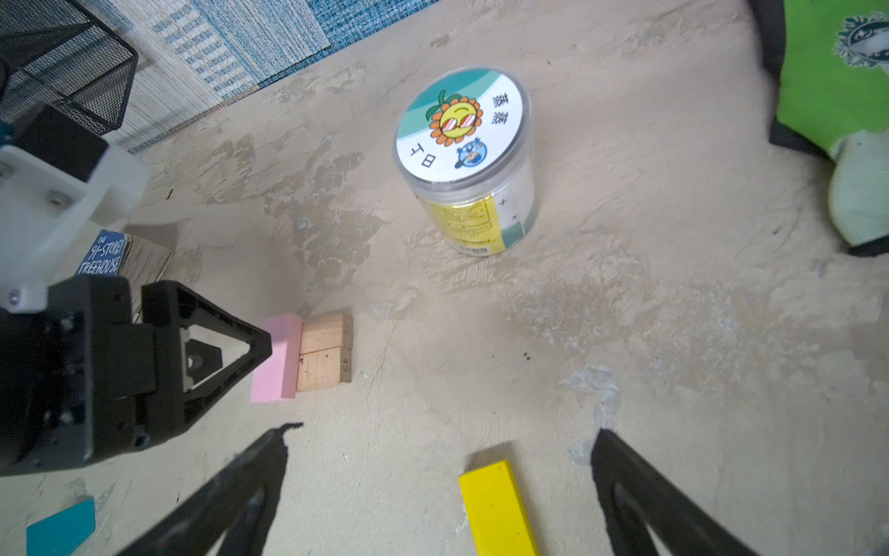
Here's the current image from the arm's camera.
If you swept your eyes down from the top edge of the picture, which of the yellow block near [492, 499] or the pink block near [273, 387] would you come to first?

the pink block

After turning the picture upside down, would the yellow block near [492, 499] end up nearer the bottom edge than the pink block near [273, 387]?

no

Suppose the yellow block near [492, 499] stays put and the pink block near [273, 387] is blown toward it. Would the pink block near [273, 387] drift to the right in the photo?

yes

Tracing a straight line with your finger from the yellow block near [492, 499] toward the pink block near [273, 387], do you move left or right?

left

